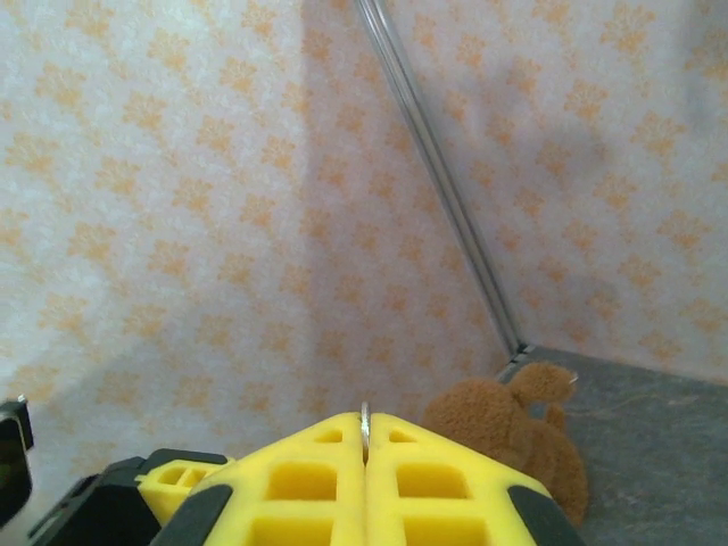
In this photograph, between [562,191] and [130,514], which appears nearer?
[130,514]

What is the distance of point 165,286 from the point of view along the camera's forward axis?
616 mm

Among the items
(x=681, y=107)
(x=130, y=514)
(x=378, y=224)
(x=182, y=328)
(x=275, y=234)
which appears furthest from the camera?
(x=378, y=224)

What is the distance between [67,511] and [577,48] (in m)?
0.633

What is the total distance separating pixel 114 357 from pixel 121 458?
13.9 cm

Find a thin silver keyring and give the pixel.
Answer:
[365,423]

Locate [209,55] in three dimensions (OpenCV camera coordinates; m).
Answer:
(-0.228, -0.308, 0.634)

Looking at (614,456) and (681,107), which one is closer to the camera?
(681,107)

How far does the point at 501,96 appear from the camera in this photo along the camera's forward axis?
65.1 centimetres

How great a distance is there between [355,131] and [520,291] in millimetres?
423

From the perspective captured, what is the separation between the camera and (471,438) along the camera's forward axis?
44.6cm

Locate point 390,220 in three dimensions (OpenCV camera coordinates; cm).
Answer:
(3.9, -8.6, 78.3)

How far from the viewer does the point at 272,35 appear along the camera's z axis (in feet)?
2.216

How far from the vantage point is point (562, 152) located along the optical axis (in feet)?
2.039

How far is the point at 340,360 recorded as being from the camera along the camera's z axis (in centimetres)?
74.7

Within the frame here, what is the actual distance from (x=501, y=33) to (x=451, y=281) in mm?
425

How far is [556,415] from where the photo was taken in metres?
0.583

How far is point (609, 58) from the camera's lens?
51.0 centimetres
